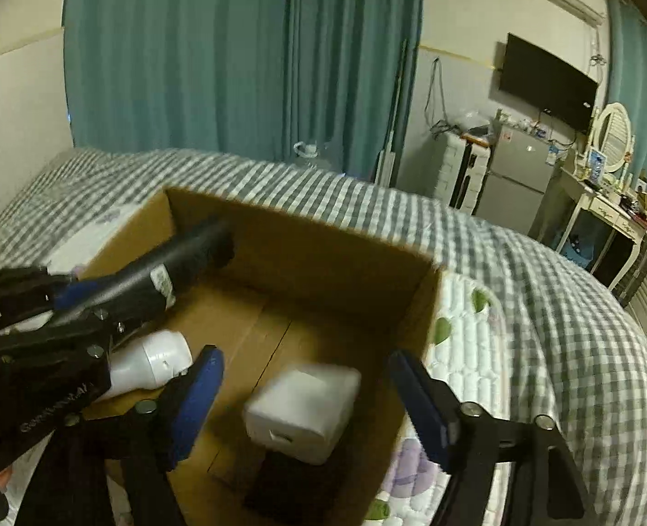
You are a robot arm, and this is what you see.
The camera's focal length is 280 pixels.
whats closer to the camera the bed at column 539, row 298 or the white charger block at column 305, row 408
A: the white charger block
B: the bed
A
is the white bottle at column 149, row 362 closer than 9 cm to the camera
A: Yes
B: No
B
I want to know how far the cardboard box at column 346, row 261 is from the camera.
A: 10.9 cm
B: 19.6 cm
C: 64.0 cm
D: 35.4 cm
B
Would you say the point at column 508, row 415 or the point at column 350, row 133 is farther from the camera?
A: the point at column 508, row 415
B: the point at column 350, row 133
B
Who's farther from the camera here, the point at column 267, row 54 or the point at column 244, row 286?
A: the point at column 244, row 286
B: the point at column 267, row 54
B
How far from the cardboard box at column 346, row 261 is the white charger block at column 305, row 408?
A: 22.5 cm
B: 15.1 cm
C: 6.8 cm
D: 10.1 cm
D
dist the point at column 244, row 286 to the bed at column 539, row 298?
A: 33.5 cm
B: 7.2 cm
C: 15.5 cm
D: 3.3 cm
A
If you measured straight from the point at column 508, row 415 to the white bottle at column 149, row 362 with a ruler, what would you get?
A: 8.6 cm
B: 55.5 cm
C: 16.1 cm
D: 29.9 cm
D
